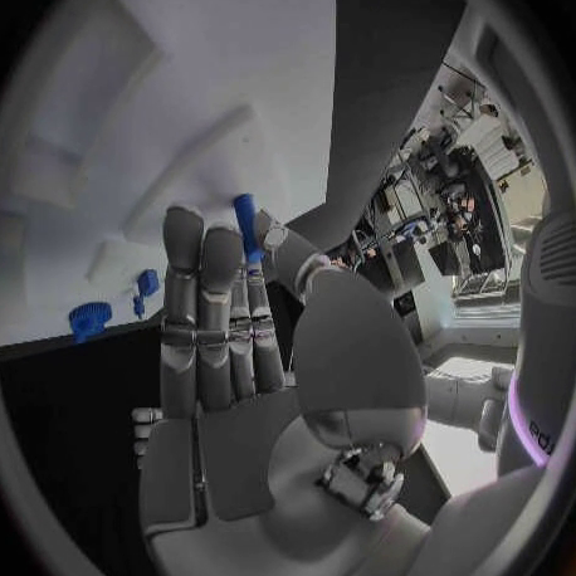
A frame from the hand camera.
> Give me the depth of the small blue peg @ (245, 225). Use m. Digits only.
0.127
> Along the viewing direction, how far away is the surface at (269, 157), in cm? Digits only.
10.8
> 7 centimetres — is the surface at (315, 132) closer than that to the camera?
no
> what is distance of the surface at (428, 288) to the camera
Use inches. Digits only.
100.0
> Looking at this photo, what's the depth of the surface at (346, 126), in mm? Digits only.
112
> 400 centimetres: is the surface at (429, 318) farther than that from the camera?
no
